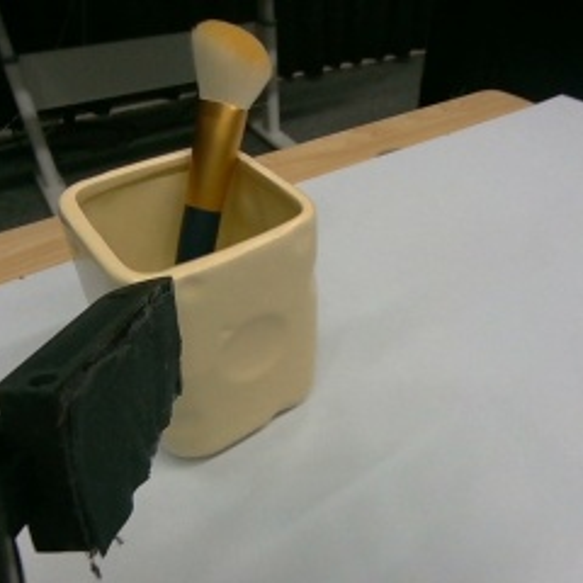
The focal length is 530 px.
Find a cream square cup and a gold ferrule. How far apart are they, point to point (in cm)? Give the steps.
Cream square cup: pixel (244, 287), depth: about 19.1 cm
Gold ferrule: pixel (219, 117), depth: about 22.2 cm
Difference across the image: about 7.4 cm
Depth difference = 22.2 - 19.1 = 3.1 cm
Distance = sqrt(difference across the image^2 + depth difference^2) = sqrt(7.4^2 + 3.1^2) = 8.0 cm
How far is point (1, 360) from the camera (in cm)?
28.6
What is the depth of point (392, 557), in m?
0.216
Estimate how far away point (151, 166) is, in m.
0.228
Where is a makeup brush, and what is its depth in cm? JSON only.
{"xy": [231, 54], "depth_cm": 21.2}
